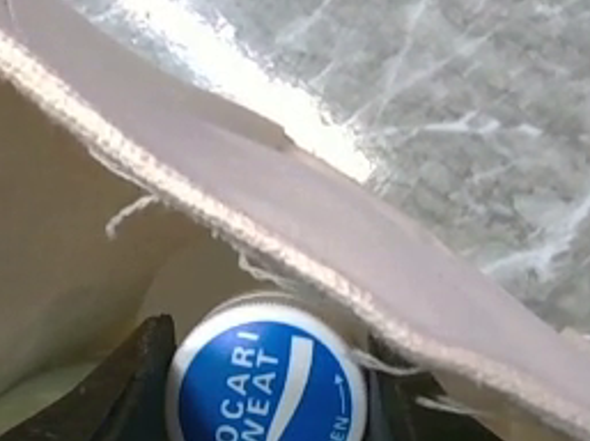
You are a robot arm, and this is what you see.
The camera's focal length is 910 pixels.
Give the 3D distance separating point (391,141) and point (10,10).
25.4 cm

dist point (212,334) to point (455,430)?
4.2 cm

Now find how far point (531,166) is from point (171,31).
14.4 cm

I want to know how far point (506,129) is from the camera.
33.0 cm

6 cm — is point (455,430) closer than that to the camera? Write 1 for yes and 0 for no.
0

